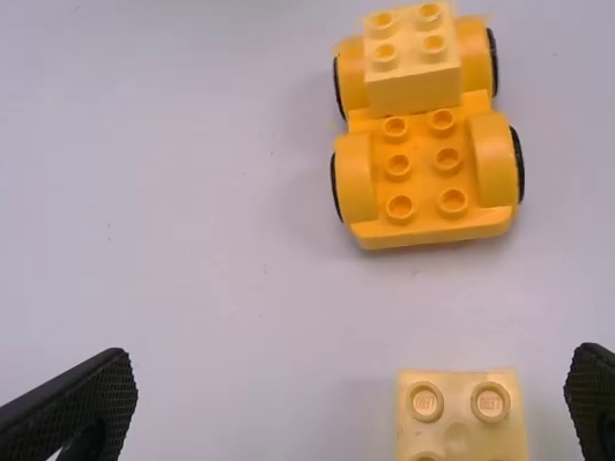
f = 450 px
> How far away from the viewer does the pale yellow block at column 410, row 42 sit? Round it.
About 6 inches.
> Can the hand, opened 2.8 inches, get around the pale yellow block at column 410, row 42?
Yes.
